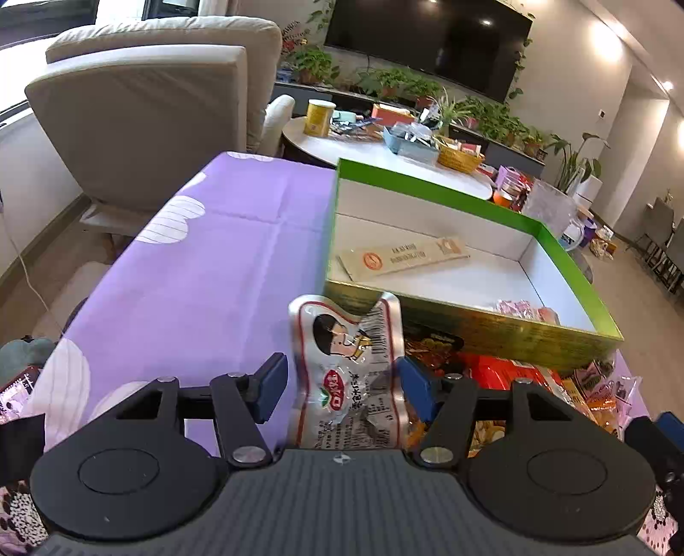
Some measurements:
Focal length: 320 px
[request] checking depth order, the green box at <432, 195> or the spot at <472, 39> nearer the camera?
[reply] the green box at <432, 195>
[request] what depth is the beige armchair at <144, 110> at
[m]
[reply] roughly 0.465 m
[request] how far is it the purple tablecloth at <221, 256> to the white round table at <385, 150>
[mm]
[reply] roughly 874 mm
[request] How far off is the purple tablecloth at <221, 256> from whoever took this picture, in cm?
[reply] roughly 26.2 cm
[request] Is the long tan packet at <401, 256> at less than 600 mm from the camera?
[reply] yep
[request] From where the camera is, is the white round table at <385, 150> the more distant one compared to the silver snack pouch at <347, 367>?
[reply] yep
